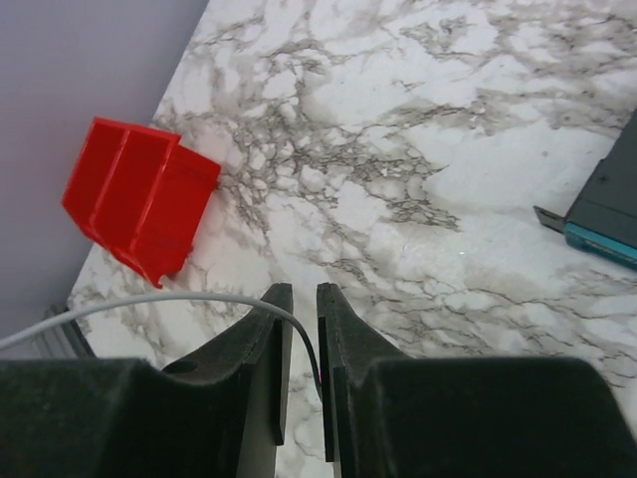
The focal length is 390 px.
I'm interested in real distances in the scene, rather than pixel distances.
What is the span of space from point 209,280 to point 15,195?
1.246 ft

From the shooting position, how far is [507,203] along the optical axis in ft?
0.960

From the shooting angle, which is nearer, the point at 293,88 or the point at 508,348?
the point at 508,348

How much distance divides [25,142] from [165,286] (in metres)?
0.321

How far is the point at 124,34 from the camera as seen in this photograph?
608 millimetres

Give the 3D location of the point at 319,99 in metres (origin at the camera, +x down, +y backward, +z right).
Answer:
(-0.157, -0.432, -0.001)

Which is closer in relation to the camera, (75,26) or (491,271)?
(491,271)

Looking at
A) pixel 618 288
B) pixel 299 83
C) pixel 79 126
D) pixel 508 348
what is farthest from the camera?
pixel 79 126

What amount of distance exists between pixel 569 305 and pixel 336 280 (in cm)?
18.5

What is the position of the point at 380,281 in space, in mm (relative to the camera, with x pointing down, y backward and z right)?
(35, -337, 51)

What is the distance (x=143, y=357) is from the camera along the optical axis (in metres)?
0.503

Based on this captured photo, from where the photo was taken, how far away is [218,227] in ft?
1.573

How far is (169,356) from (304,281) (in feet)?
0.710

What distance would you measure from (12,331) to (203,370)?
80.5 cm

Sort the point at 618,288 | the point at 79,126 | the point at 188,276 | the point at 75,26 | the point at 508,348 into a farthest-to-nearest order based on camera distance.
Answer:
the point at 79,126
the point at 75,26
the point at 188,276
the point at 508,348
the point at 618,288

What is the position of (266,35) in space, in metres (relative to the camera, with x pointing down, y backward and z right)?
(-0.275, -0.519, -0.073)

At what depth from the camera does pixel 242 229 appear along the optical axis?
1.487ft

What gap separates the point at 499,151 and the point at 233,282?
29.9 cm

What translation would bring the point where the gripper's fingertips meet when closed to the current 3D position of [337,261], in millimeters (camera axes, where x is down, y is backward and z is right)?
(-1, -218, 22)

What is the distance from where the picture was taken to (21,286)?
0.651 m

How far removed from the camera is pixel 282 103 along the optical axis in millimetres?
467

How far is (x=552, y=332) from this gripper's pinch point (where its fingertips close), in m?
0.197

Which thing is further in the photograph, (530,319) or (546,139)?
(546,139)

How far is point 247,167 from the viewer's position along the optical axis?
0.475 metres

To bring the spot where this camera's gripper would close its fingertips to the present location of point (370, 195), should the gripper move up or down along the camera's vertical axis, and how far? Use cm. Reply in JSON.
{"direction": "up", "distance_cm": 6.2}

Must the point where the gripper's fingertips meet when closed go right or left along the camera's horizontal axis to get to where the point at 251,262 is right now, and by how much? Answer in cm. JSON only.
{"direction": "left", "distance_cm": 7.1}

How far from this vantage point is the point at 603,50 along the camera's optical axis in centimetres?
28.0
